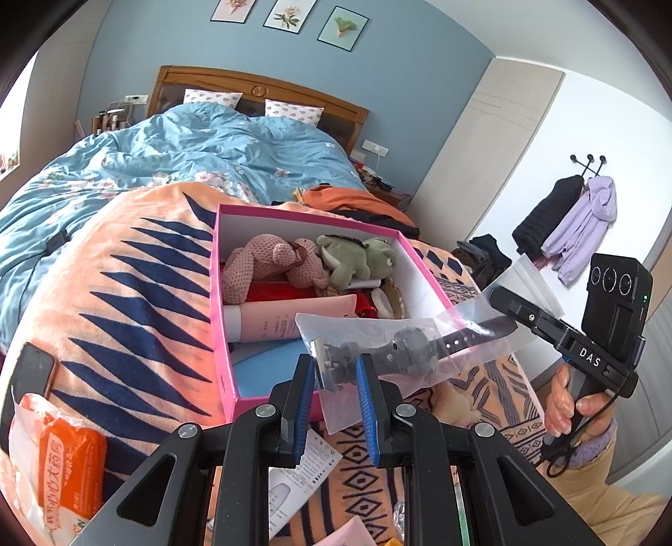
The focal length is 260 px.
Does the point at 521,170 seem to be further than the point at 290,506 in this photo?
Yes

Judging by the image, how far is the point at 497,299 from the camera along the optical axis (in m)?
0.193

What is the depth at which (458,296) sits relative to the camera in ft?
1.966

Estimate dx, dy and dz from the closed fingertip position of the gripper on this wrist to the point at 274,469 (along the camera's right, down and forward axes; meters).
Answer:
(-0.058, 0.124, 0.063)

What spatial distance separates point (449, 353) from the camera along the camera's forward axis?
182 millimetres

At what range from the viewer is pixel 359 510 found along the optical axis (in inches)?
8.01

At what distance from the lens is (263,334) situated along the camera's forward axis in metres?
0.263

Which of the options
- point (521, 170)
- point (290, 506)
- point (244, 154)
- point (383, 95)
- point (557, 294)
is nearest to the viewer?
point (290, 506)

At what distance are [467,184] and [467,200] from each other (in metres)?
0.159

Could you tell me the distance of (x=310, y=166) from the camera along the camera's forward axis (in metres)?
1.173

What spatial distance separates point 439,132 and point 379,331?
8.850ft

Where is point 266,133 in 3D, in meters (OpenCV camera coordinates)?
(-0.444, -1.022, 1.360)

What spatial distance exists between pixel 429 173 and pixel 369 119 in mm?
864

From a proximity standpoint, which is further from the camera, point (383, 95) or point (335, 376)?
point (383, 95)

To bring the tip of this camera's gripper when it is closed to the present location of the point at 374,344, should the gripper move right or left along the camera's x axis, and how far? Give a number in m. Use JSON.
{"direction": "right", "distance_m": 0.021}

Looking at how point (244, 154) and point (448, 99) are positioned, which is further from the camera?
point (448, 99)

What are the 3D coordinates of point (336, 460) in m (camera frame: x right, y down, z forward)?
(-0.001, 0.164, 0.221)

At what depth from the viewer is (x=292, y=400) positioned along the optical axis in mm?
77

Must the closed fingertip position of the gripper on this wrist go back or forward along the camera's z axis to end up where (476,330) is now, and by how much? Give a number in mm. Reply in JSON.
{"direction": "forward", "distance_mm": 63}

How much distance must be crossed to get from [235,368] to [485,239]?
76.08 inches

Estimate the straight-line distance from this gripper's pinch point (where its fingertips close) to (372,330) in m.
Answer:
0.030

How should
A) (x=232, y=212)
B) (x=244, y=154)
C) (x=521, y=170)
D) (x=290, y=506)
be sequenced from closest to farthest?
(x=290, y=506)
(x=232, y=212)
(x=244, y=154)
(x=521, y=170)

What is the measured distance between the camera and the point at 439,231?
7.291ft

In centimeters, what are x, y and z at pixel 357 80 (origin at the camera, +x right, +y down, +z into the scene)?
(16.6, -179.8, 160.5)

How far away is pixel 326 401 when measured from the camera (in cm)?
11.4

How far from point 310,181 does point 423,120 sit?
173.6cm

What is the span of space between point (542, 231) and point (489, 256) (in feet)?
1.416
